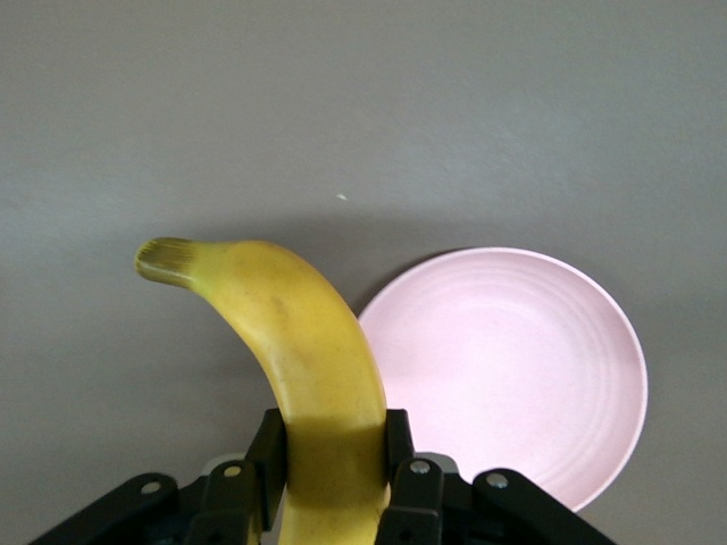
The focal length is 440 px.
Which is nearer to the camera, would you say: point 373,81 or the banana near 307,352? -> It looks like the banana near 307,352 is nearer.
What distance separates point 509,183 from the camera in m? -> Depth: 0.287 m.
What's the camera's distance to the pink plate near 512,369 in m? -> Around 0.299 m.
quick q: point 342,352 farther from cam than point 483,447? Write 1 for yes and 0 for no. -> 0
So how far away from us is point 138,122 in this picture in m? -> Somewhere near 0.295 m.
